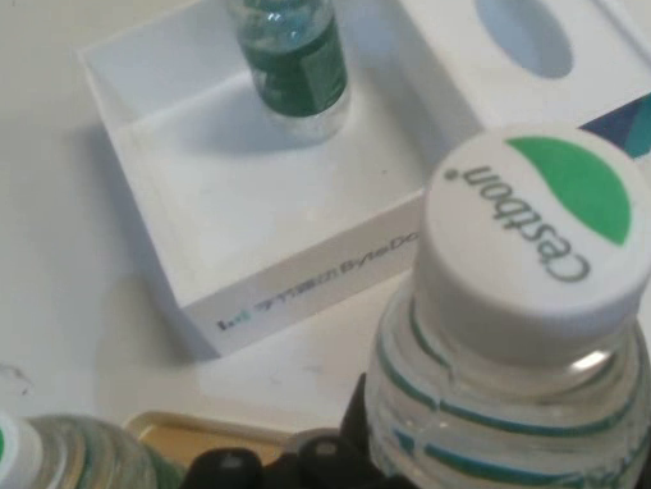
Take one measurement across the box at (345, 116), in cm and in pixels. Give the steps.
True size ≈ 29.4 cm
Endpoints: (139, 208), (606, 0)
Size in pixels = √((606 - 139)² + (208 - 0)²) = 511 px
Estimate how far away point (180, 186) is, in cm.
51.9
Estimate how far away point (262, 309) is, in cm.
43.5
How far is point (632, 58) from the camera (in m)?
0.437
